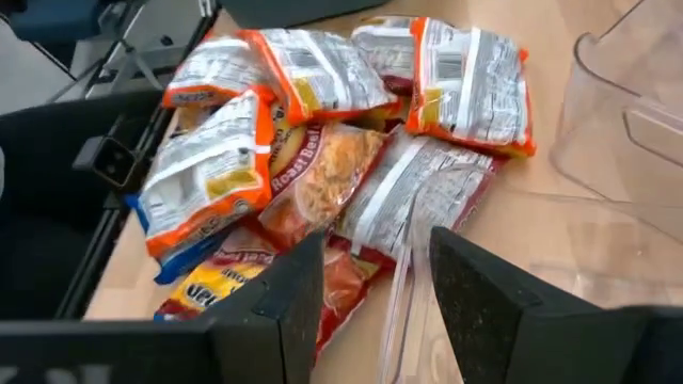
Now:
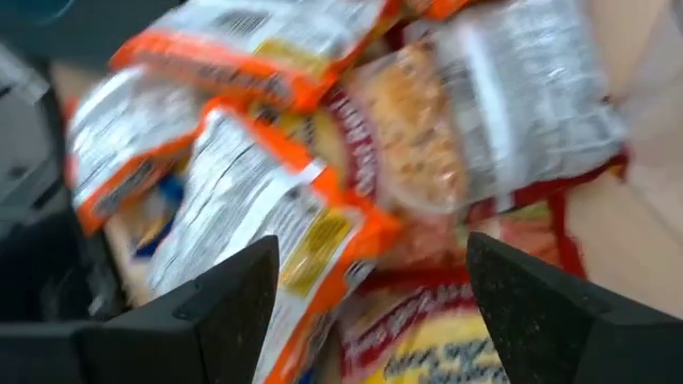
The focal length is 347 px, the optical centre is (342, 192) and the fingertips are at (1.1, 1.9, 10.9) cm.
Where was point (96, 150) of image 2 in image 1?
[198, 69]
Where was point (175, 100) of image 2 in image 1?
[248, 72]
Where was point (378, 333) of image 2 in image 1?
[237, 256]
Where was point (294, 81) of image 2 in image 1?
[295, 104]
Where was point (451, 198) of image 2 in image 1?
[318, 215]
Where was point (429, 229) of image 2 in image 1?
[294, 221]
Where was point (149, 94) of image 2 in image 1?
[240, 60]
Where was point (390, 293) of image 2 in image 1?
[261, 243]
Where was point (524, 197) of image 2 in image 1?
[365, 254]
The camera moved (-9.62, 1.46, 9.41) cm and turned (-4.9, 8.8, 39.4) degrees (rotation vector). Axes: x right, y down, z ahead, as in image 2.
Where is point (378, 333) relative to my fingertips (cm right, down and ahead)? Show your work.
In image 1: (237, 256)
Lens distortion: small
Corrected for the turn = (237, 256) rotated by (4.9, -8.8, -39.4) degrees = (241, 301)
Shift in x = 241 - 378 = -137 px
Pixels from centre = 241 - 342 = -101 px
Depth = (focal length * move right - pixels from centre * move ahead) / shift = (347 * (-9.62) - (-101) * 9.41) / (-137) = (-3338.14 - (-950.41)) / (-137) = -2387.73 / (-137) = 17.4 cm
Right of the camera = (x - centre x) * depth / focal length = (378 - 342) * 17.4 / 347 = 1.8 cm
Down from the camera = (y - centre y) * depth / focal length = (333 - 192) * 17.4 / 347 = 7.1 cm
From the fingertips = (right, down, depth) - fingertips = (1.8, 7.1, 17.4) - (1.1, 1.9, 10.9) = (0.7, 5.2, 6.5) cm
Between the fingers? no
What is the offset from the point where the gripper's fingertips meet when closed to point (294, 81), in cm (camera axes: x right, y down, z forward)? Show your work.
In image 1: (295, 104)
Lens distortion: small
Corrected for the turn = (295, 104) rotated by (4.9, -8.8, -39.4) degrees = (182, 141)
Shift in x = 182 - 294 = -112 px
Pixels from centre = 182 - 342 = -160 px
Depth = (focal length * move right - pixels from centre * move ahead) / shift = (347 * (-9.62) - (-160) * 9.41) / (-112) = (-3338.14 - (-1505.6)) / (-112) = -1832.54 / (-112) = 16.4 cm
Right of the camera = (x - centre x) * depth / focal length = (294 - 342) * 16.4 / 347 = -2.3 cm
Down from the camera = (y - centre y) * depth / focal length = (81 - 192) * 16.4 / 347 = -5.2 cm
From the fingertips = (right, down, depth) - fingertips = (-2.3, -5.2, 16.4) - (1.1, 1.9, 10.9) = (-3.4, -7.1, 5.5) cm
Between the fingers? no
